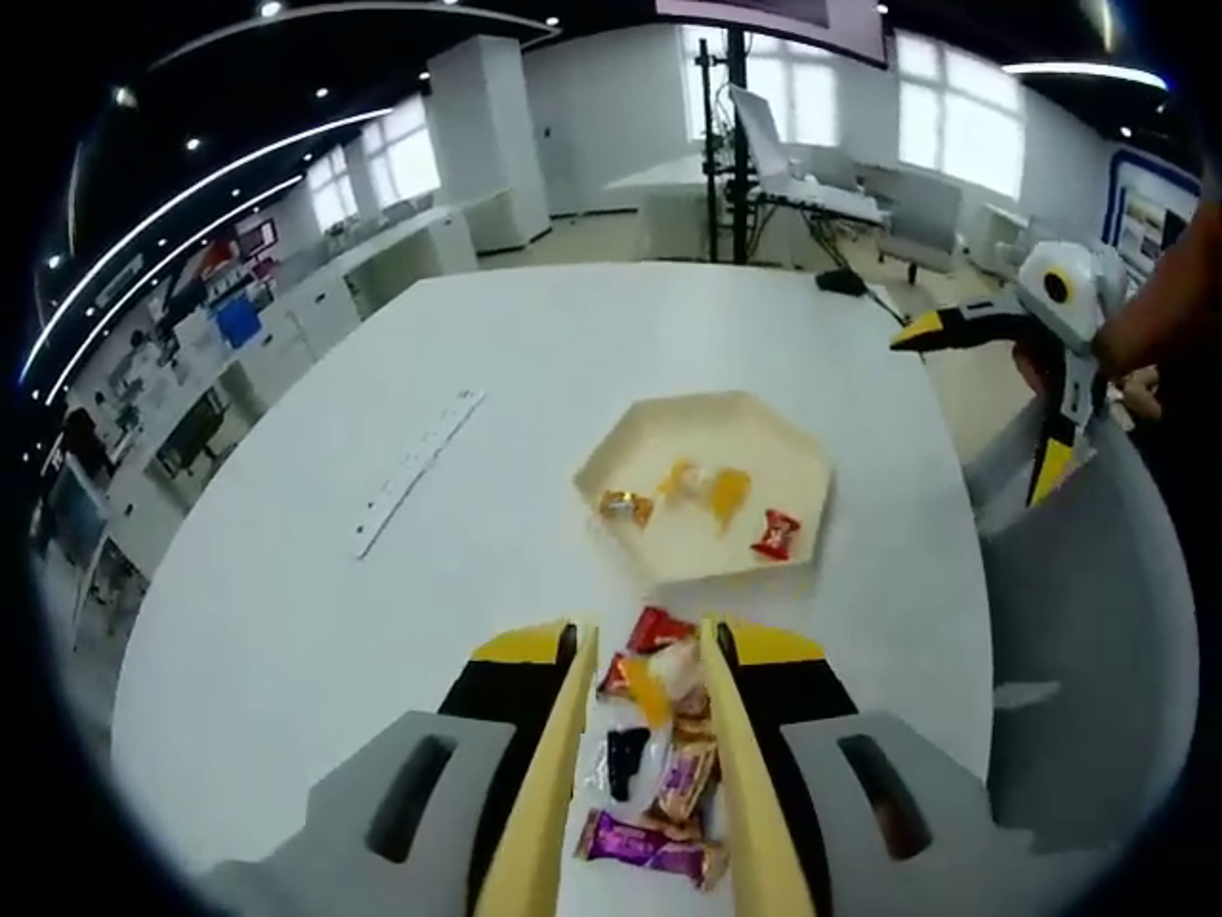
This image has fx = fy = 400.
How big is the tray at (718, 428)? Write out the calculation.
True size: about 21.2 cm
Opposite edges: (588, 502), (829, 466)
Apparent size = sqrt((829 - 588)^2 + (502 - 466)^2) = 244 px
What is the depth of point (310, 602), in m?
0.29
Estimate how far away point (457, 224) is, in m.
2.48
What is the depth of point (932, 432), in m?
0.37
